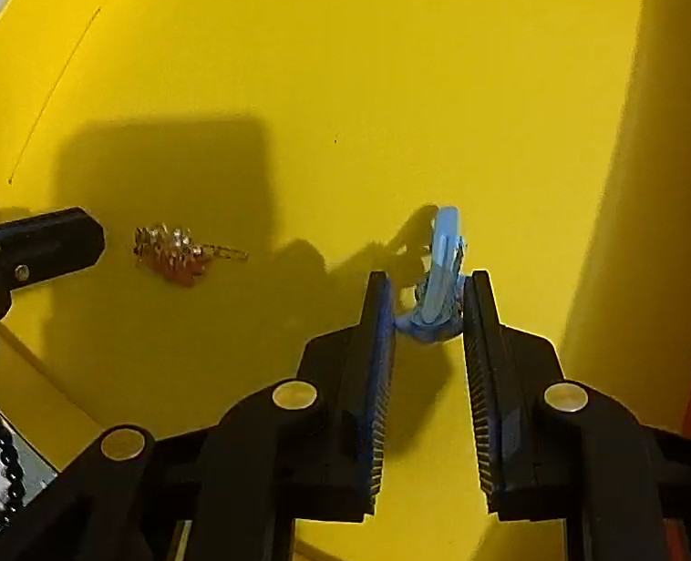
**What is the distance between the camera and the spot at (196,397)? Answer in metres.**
0.194 m.

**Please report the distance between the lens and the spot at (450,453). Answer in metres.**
0.161 m.

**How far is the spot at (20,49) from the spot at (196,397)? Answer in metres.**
0.197 m.

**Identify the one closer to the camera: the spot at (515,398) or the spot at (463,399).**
The spot at (515,398).

